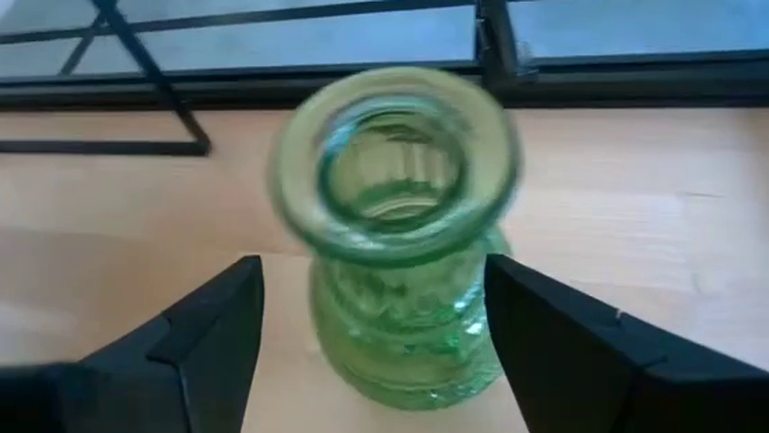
> What's the distance from my viewpoint to the green vase at (396, 238)?
A. 8.2 centimetres
B. 4.4 centimetres
A
> I'm trying to aim at the green vase at (396, 238) — tell me the sideways and up/down shift.
A. right 0.3 centimetres, down 2.0 centimetres
B. right 0.3 centimetres, up 2.0 centimetres
B
